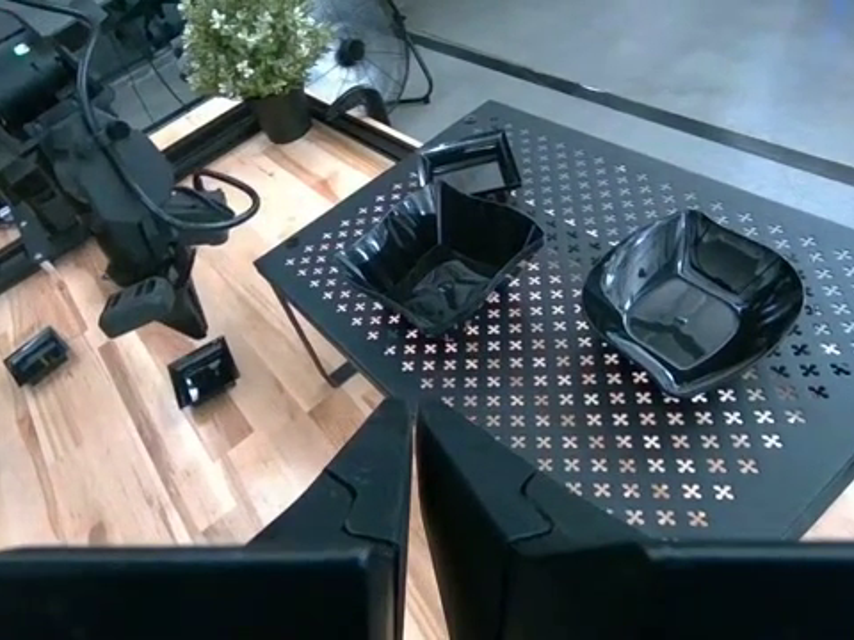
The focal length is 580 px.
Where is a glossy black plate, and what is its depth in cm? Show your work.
Pixel: (694, 292)
Edges: (631, 234), (756, 360)
Span in the image = sqrt((756 - 631)^2 + (360 - 234)^2) = 177 px
Real span ≈ 7.9 cm
Depth = focal length * real span / span in the image = 580 * 7.9 / 177 = 25.9 cm
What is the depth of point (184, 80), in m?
3.272
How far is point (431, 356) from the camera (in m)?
0.310
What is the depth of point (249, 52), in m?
0.666
